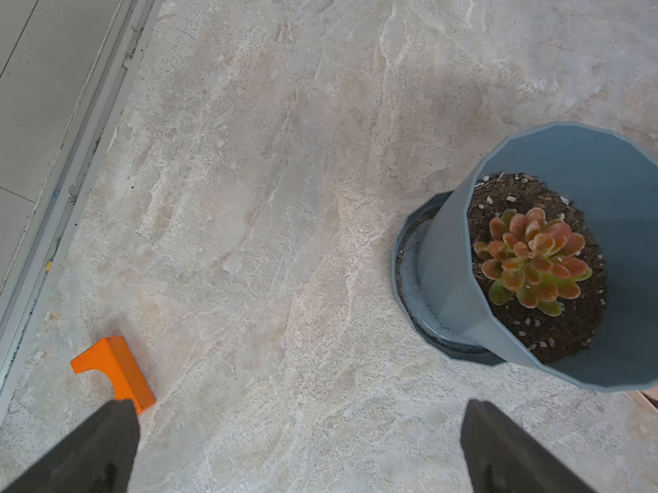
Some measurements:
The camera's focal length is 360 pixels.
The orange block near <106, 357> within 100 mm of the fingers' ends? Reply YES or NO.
NO.
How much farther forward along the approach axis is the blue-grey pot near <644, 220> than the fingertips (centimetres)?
13.7 cm.
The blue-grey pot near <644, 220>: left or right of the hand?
Right.
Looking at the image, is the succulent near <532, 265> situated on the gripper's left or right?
Right.
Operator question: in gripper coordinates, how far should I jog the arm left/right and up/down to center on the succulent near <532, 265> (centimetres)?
14.5 cm to the right, 4.3 cm down.
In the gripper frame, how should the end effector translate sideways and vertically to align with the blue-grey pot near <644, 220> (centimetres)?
21.7 cm to the right, 2.1 cm down.
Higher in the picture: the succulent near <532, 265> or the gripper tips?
The succulent near <532, 265>.
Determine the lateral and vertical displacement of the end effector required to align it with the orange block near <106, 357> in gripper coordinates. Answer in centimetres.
14.1 cm to the left, 12.4 cm down.
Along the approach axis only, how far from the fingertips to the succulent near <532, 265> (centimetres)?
12.4 cm.
